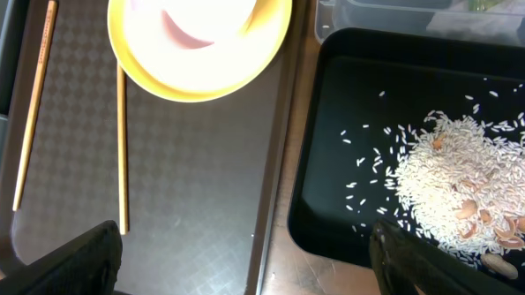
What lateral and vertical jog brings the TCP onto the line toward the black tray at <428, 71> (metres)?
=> 0.169 meters right / 0.021 meters up
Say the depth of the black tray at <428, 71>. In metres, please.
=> about 0.257 meters
